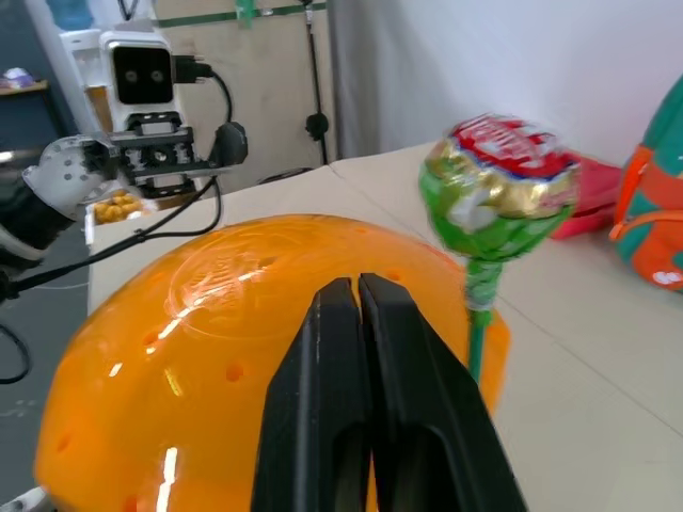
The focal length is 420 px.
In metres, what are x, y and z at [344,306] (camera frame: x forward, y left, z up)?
(0.076, -0.002, -0.009)

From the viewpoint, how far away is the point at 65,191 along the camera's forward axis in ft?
1.090

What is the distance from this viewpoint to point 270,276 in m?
0.140

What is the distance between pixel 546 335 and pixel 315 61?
37.74 inches

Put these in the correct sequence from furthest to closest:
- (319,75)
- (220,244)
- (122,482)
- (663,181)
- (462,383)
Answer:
1. (319,75)
2. (663,181)
3. (220,244)
4. (122,482)
5. (462,383)

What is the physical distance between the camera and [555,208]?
104 mm

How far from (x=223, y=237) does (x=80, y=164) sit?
0.234 meters

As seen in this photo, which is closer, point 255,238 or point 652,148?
point 255,238

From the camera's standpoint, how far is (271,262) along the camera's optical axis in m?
0.147

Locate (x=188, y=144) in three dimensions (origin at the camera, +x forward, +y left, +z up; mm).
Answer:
(312, 108, 82)

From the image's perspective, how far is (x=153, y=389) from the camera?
118mm

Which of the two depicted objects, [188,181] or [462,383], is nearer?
[462,383]

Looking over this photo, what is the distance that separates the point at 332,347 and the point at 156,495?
7.5 cm

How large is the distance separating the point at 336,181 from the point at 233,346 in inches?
25.00

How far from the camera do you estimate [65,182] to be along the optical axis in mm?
330

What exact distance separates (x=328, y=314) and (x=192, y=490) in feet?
0.220

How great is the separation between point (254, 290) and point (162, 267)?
0.042 meters

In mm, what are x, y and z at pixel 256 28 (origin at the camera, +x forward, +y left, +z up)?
(1018, 188, 553)

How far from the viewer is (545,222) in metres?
0.106

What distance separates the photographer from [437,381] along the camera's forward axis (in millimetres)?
63

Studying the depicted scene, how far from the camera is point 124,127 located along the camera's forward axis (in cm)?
29.8

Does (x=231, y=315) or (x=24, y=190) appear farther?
(x=24, y=190)

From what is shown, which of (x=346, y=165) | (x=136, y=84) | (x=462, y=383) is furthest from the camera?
(x=346, y=165)
